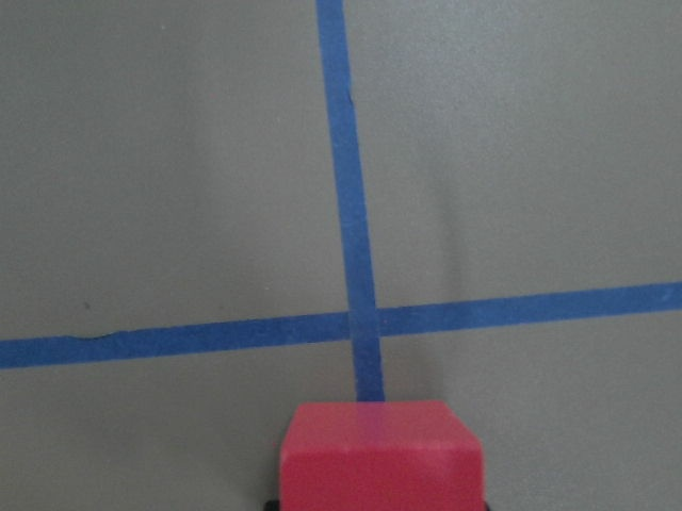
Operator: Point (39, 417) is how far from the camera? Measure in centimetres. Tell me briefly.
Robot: In camera coordinates, point (39, 417) has a depth of 17.3 cm.
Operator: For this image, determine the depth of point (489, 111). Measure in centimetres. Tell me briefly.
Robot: Point (489, 111) lies at roughly 18.1 cm from the camera.
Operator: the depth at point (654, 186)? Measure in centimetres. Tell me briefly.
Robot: Along the camera's viewing axis, point (654, 186) is 18.0 cm out.
